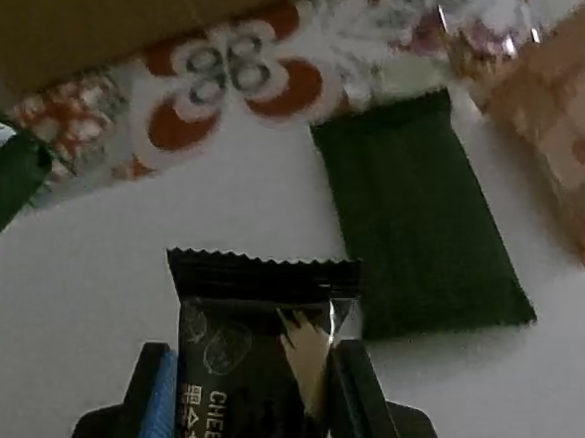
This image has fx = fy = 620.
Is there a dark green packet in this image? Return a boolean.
true
